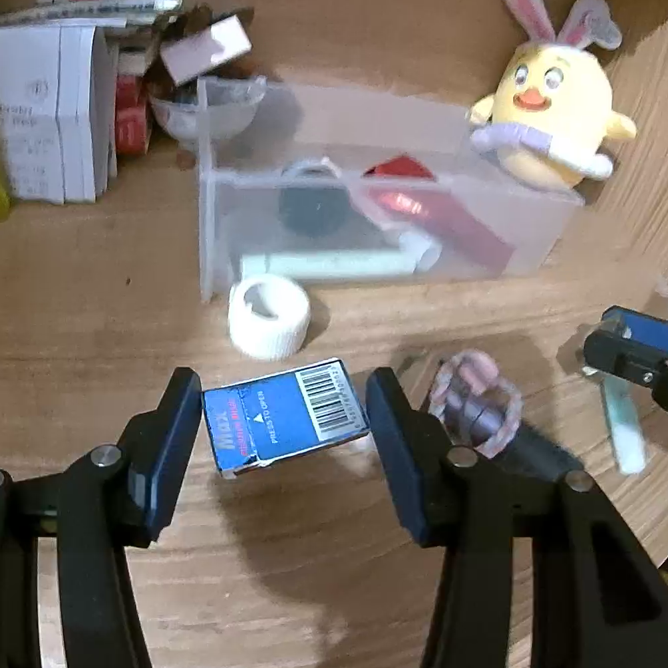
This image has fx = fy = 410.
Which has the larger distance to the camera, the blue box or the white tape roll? white tape roll
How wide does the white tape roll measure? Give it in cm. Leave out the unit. 3.8
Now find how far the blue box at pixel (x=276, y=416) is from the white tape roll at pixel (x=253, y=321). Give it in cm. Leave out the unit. 7.5
